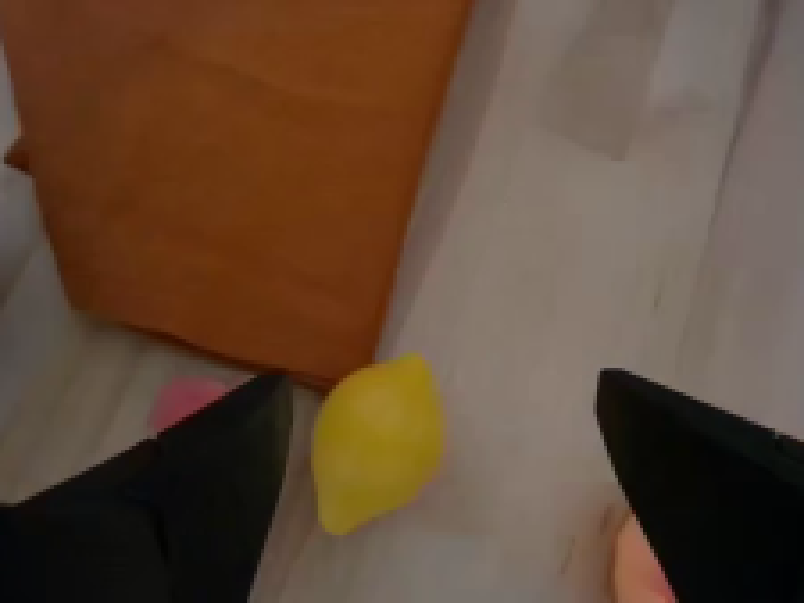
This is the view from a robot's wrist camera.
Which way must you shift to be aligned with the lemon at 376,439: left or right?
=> left
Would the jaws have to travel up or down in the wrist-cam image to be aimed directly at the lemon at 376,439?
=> down
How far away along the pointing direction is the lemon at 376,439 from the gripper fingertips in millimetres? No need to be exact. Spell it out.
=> forty-seven millimetres
